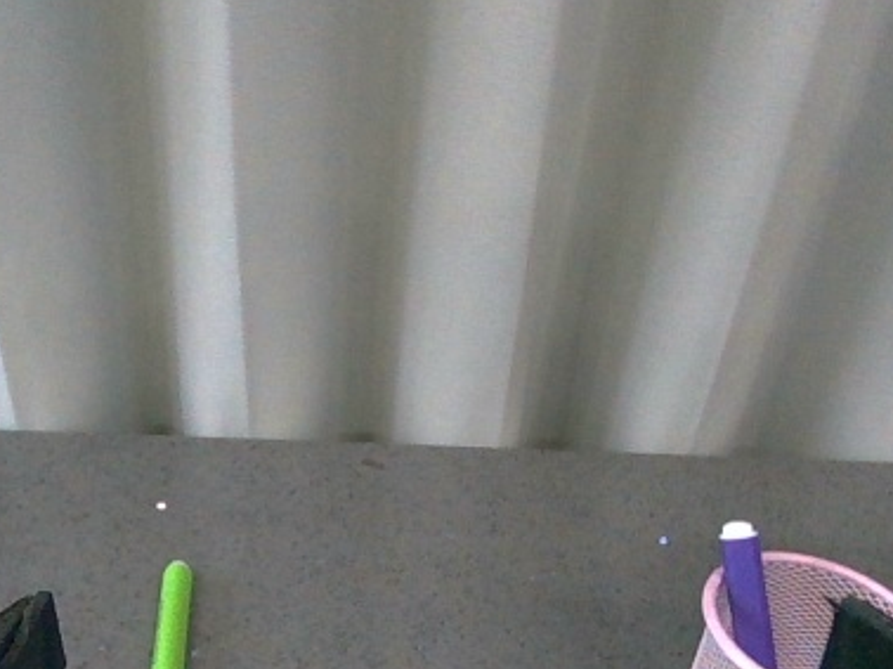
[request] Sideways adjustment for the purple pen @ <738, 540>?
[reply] 15.1 centimeters to the right
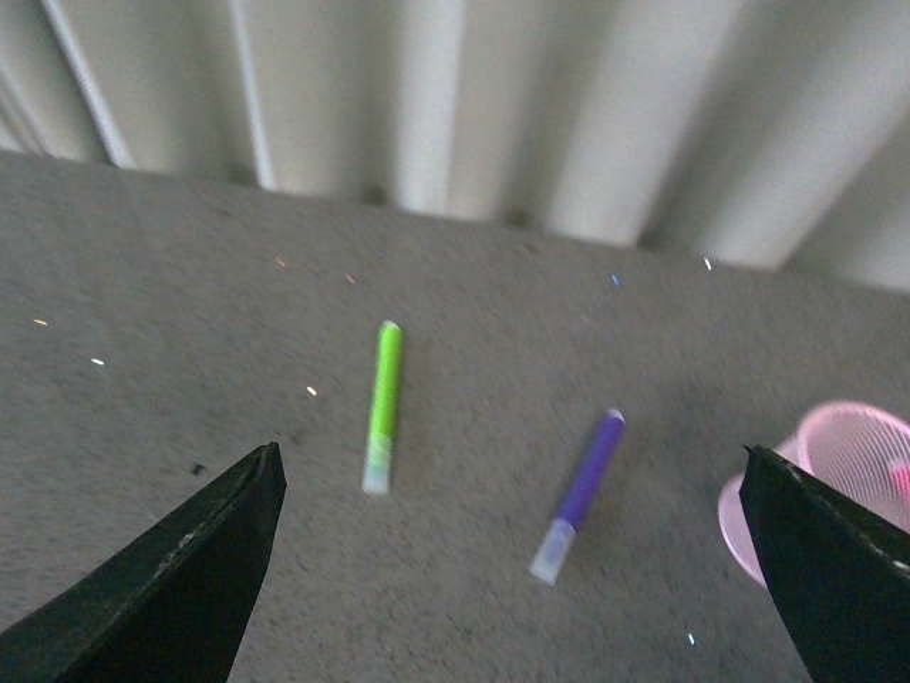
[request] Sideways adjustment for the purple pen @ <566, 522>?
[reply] 6.2 centimeters to the right
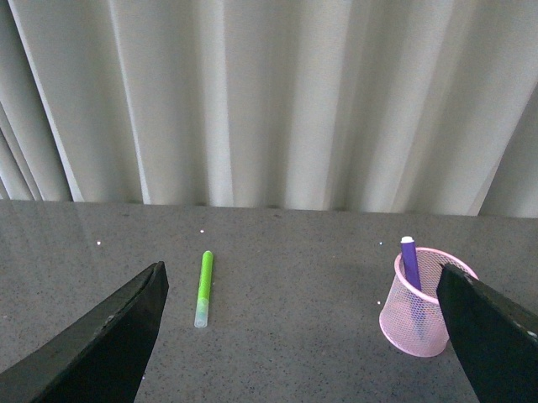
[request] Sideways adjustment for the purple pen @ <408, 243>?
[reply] 15.0 centimeters to the right
